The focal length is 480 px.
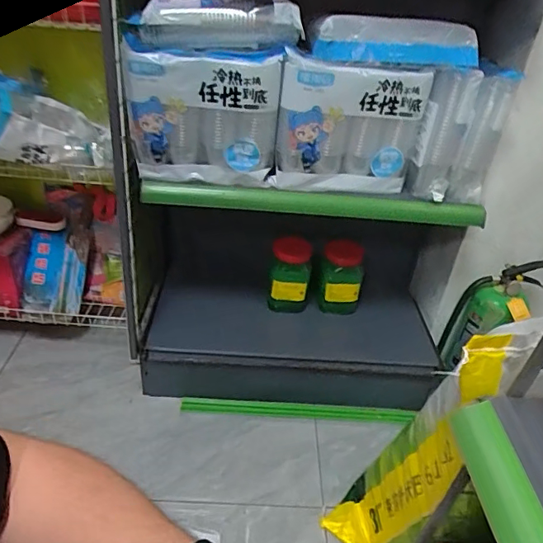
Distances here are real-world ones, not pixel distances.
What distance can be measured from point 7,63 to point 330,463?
107.3 cm

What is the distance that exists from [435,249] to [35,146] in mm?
890

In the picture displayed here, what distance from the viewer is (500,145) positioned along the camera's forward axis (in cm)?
98.2

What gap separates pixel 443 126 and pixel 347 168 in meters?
0.188

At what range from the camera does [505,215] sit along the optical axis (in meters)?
1.056

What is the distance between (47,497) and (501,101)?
0.894m

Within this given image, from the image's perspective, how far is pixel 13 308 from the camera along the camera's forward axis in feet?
3.723

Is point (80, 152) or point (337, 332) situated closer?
point (80, 152)

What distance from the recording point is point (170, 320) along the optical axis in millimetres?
1212

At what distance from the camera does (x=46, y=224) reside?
114.1cm

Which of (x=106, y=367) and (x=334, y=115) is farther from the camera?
(x=106, y=367)

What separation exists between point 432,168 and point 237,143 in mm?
367

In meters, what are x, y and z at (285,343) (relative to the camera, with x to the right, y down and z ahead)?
(0.034, 0.182, 1.221)

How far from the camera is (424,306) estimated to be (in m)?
1.251

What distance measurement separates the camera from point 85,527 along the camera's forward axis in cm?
31.6

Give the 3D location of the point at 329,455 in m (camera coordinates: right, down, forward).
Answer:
(0.127, 0.403, 1.057)

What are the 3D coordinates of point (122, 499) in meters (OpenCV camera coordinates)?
(-0.103, 0.158, 0.334)

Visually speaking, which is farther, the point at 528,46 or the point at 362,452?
the point at 362,452

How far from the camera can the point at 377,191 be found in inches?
37.95

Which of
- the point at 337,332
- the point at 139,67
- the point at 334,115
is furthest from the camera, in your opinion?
the point at 337,332

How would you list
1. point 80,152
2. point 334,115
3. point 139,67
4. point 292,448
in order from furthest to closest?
1. point 292,448
2. point 80,152
3. point 334,115
4. point 139,67

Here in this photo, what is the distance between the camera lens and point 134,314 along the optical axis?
102.5cm

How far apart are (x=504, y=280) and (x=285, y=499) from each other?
0.655 metres
